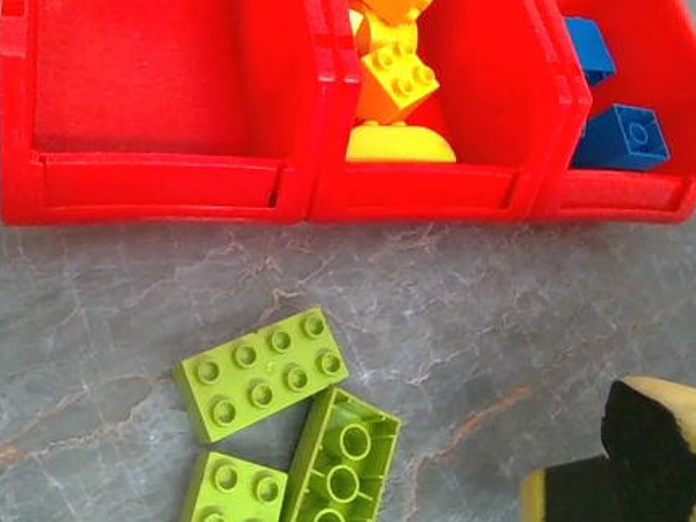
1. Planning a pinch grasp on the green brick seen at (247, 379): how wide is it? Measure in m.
0.031 meters
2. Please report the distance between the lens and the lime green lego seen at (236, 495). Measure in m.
0.225 meters
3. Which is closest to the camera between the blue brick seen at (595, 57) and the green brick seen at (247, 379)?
the green brick
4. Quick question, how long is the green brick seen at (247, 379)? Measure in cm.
6.5 centimeters
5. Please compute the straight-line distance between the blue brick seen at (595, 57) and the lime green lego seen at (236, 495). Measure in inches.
12.7 inches
